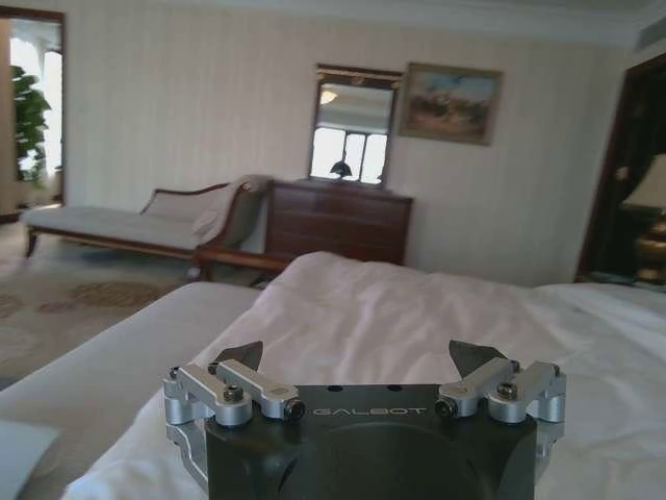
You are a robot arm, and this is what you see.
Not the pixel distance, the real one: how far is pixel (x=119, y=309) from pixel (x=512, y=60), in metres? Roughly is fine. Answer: roughly 3.43 metres
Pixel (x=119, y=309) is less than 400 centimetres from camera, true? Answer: Yes
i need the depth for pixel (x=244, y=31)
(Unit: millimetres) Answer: Estimated at 3407 millimetres.
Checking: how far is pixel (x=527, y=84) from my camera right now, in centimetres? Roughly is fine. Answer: It's 333 centimetres away.
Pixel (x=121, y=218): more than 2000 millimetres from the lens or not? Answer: Yes
